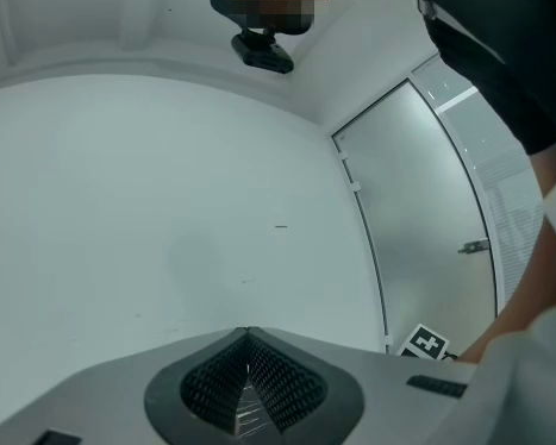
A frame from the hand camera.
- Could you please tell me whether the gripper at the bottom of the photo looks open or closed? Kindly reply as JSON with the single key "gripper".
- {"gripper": "closed"}
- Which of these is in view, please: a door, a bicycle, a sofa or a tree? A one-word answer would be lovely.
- Door
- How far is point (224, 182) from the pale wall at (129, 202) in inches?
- 18.4 inches
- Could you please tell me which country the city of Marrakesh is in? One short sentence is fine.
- Marrakesh is in Morocco.
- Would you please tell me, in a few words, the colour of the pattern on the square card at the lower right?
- Black and white
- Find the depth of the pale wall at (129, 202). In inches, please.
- 23.4 inches
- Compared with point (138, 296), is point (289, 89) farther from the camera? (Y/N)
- Y
